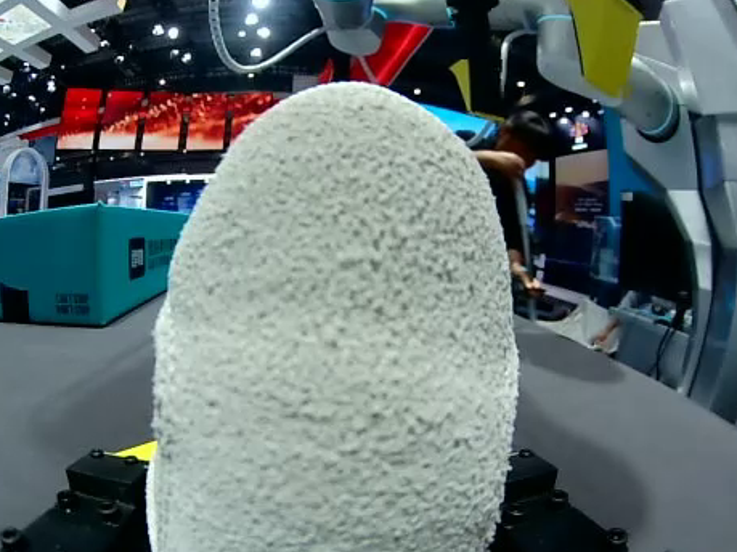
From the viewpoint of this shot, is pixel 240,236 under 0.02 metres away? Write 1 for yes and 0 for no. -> 0
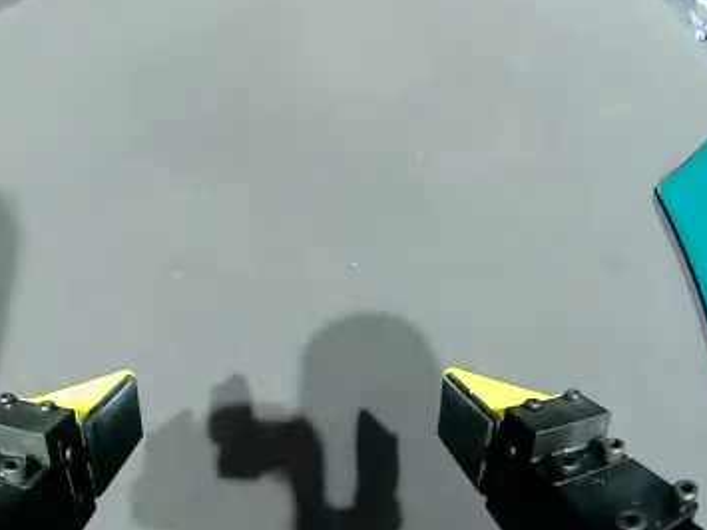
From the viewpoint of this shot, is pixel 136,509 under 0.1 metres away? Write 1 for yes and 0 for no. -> 0
